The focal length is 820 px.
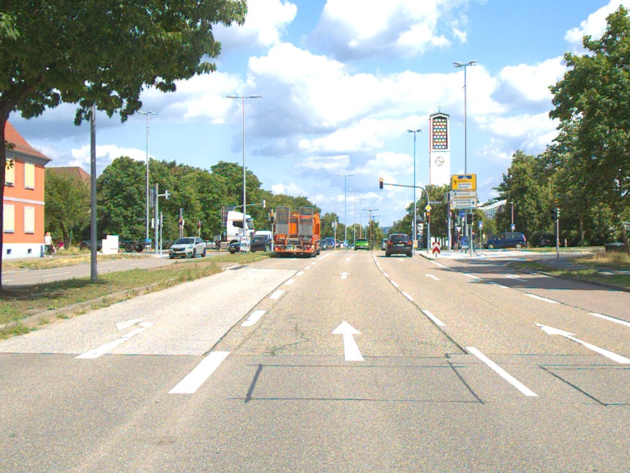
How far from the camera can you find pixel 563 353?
11.0 metres

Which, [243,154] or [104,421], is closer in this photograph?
[104,421]

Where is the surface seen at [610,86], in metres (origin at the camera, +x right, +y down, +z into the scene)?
(12.02, -5.82, 32.64)

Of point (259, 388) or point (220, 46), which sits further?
point (220, 46)

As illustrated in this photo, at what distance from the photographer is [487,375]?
366 inches

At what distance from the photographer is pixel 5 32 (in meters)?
14.5

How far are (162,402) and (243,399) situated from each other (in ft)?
2.45

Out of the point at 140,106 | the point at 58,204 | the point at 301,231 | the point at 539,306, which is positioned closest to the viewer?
the point at 539,306

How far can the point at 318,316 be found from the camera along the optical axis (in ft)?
52.1

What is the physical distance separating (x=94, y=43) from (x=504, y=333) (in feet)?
31.7

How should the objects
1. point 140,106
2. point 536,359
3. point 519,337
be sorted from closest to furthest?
point 536,359 < point 519,337 < point 140,106

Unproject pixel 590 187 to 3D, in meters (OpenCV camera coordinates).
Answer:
(15.10, -2.52, 44.00)

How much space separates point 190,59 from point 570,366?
13.4m

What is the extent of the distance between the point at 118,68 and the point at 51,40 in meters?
1.76

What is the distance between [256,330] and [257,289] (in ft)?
33.0

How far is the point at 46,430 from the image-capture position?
6.51 m

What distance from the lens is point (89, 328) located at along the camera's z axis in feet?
44.9

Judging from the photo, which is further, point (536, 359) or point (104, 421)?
point (536, 359)

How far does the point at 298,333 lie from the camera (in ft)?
43.6

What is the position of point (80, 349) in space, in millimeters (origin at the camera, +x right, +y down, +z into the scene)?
(-3154, 1449, 11169)

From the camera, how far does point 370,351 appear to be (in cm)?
1103

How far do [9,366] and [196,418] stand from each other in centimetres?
377

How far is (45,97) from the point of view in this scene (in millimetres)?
20802
